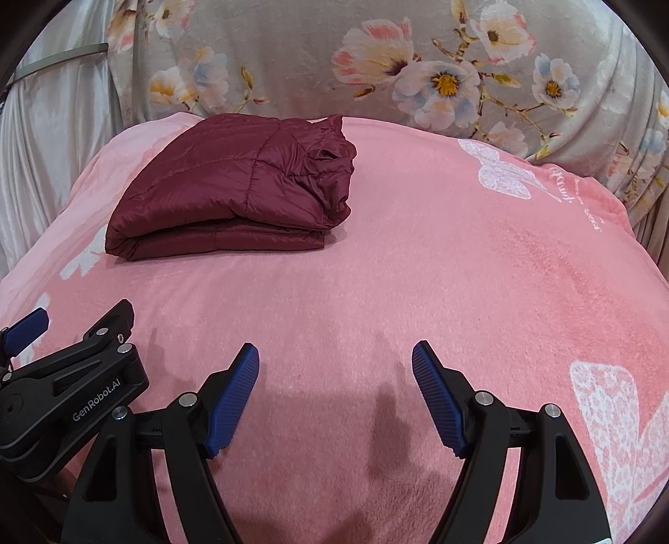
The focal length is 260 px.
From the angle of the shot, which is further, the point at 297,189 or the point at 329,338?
the point at 297,189

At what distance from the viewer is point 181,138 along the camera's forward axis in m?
0.26

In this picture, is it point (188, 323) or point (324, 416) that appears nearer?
point (324, 416)

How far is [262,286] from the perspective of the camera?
0.620 ft

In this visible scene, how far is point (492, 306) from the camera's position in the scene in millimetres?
173

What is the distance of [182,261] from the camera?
0.691ft

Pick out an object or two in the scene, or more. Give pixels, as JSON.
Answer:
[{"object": "flowered cloth", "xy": [376, 55]}]

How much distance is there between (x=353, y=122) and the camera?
1.697 ft

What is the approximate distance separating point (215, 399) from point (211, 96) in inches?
29.10

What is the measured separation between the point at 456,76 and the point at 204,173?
570 millimetres

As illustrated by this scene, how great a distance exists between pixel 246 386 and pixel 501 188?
1.501 feet

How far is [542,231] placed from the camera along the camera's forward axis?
271mm

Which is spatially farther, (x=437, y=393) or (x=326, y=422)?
(x=326, y=422)

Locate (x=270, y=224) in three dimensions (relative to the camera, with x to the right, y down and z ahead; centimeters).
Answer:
(-5.5, -4.7, 20.8)

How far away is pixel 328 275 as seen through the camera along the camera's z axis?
197 millimetres

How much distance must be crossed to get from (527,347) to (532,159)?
2.095 ft

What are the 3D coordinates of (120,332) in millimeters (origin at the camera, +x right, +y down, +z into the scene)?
(-112, 27, 97)

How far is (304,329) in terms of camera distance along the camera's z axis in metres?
0.16
